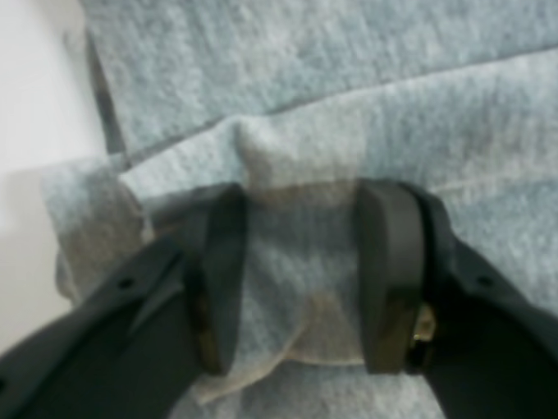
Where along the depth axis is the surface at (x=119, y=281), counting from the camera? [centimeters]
8.4 cm
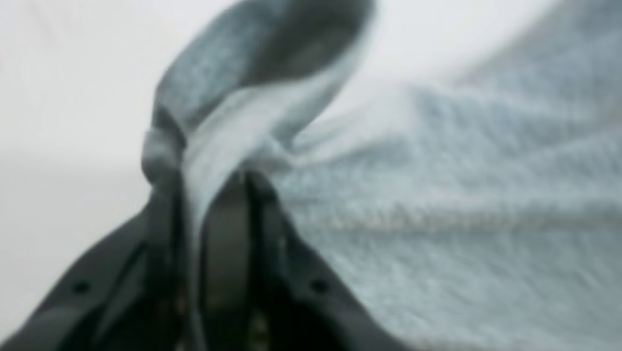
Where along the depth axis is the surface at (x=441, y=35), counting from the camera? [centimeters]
23.7 cm
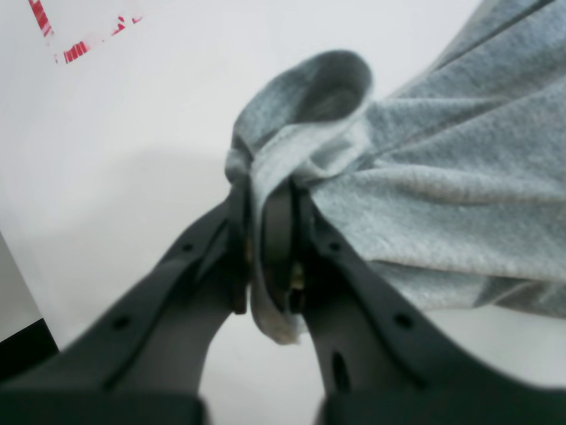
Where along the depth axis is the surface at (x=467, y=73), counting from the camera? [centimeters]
16.8 cm
